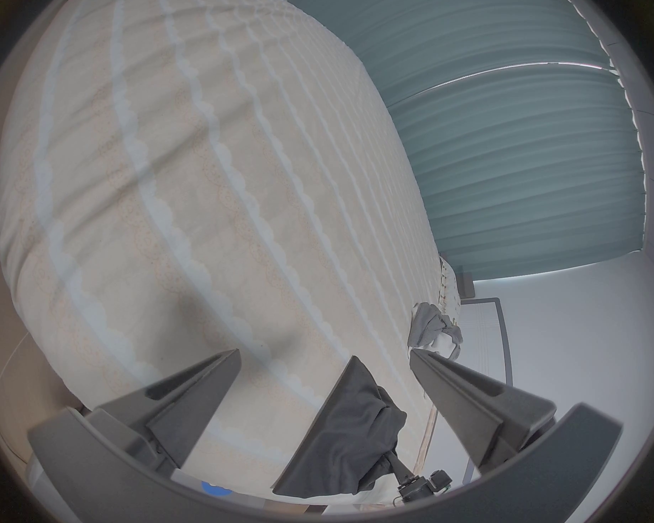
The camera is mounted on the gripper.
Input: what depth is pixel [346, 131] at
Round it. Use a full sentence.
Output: Measured from the camera, pixel [346, 131] is 36 centimeters away.
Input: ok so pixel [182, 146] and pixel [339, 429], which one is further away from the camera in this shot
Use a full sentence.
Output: Seen from the camera, of pixel [182, 146] and pixel [339, 429] the further one is pixel [339, 429].
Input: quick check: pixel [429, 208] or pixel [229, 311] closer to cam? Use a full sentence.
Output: Between pixel [429, 208] and pixel [229, 311], the one that comes first in depth is pixel [229, 311].
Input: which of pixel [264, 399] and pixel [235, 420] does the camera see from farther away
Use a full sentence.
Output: Between pixel [264, 399] and pixel [235, 420], the more distant from the lens is pixel [264, 399].
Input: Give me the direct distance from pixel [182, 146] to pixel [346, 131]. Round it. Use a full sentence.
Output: Taking depth into account, pixel [182, 146] and pixel [346, 131] are 35 centimeters apart.
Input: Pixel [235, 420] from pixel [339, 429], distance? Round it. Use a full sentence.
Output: As the crow flies, pixel [235, 420] to pixel [339, 429] is 15 centimeters.
